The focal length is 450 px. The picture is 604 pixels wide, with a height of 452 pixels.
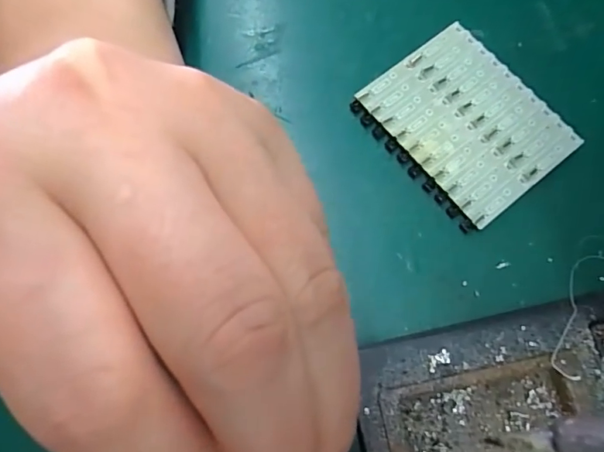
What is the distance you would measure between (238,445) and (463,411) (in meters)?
0.12

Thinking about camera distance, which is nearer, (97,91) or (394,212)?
(97,91)

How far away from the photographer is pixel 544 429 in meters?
0.17

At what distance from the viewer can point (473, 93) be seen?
20.4cm

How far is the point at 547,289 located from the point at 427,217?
56 millimetres

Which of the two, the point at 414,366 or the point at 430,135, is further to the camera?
the point at 430,135

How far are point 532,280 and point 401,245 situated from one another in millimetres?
55

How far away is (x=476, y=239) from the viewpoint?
0.19m

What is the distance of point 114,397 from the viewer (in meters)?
0.06

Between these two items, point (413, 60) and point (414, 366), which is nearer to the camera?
point (414, 366)

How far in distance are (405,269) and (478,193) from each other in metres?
0.04

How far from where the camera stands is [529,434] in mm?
168

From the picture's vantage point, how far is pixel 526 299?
18.3 cm

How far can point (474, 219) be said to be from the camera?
0.617 ft

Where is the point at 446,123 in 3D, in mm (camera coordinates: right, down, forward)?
(64, -45, 201)

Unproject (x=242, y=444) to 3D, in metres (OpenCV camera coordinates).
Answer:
(-0.009, 0.035, 0.072)

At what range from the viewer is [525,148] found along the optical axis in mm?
198

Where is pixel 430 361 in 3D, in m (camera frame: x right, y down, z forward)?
(0.047, 0.050, 0.166)

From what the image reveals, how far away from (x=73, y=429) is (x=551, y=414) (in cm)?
17.0

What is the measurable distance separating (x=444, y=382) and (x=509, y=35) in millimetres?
167

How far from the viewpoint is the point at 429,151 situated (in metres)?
0.20

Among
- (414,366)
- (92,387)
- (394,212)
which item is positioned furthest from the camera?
(394,212)

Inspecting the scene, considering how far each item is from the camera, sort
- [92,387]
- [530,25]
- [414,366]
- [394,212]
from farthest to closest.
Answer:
[530,25]
[394,212]
[414,366]
[92,387]
